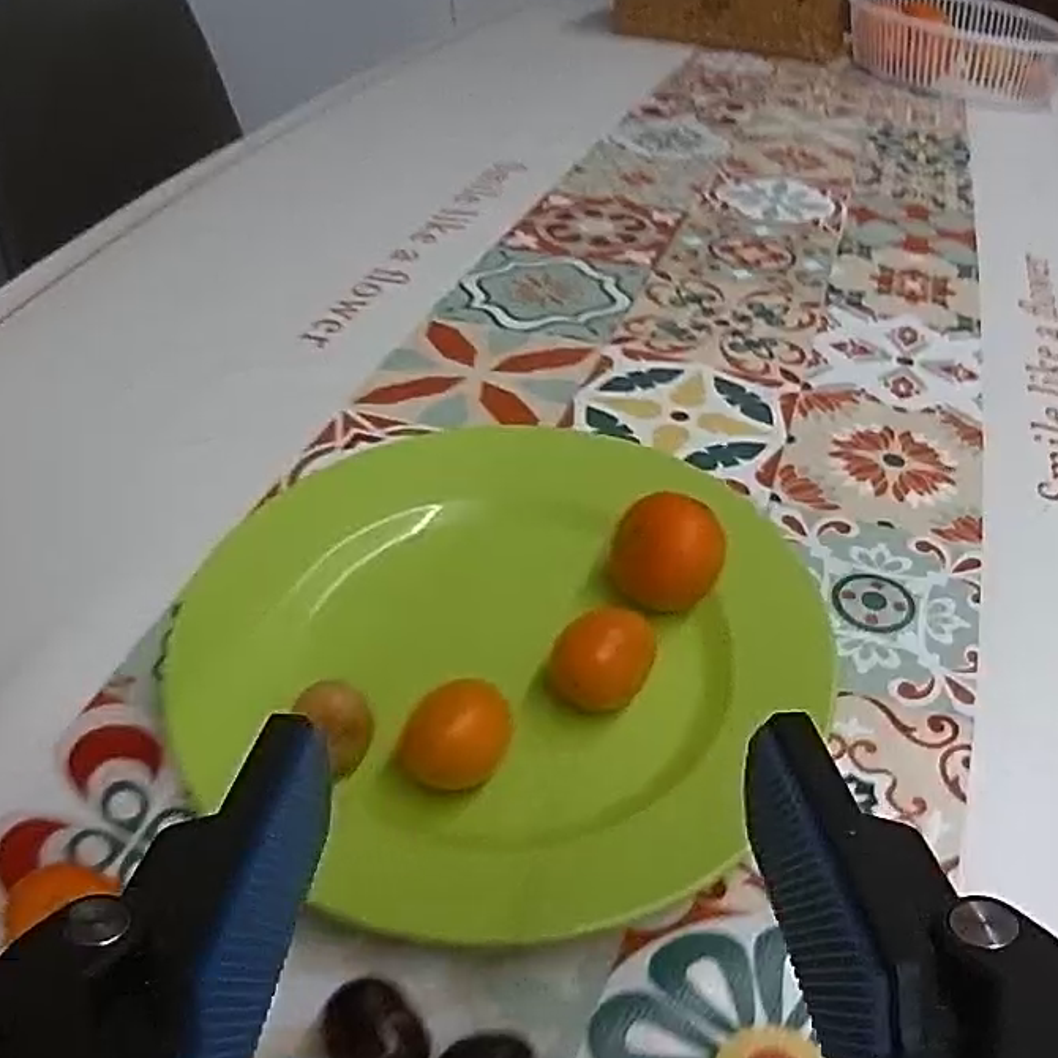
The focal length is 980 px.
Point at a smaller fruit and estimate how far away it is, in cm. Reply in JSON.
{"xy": [599, 665], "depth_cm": 29.6}
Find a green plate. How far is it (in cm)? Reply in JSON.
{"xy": [414, 566], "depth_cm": 35.9}
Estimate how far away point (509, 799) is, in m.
0.282
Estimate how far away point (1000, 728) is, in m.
0.301
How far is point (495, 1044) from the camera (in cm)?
20.7
